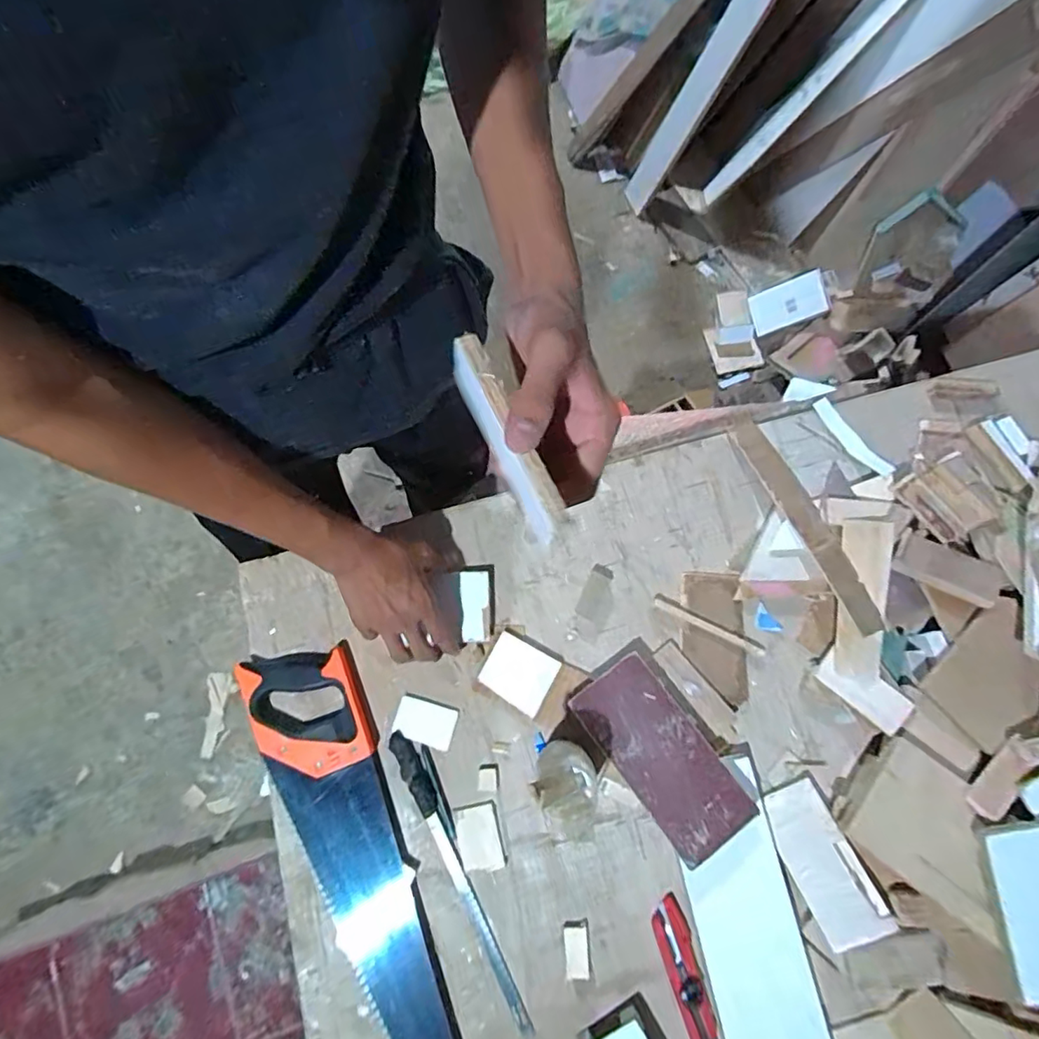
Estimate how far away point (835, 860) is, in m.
0.555
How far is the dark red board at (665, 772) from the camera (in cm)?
57.3
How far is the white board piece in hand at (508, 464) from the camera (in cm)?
32.3
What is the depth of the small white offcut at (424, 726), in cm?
61.7
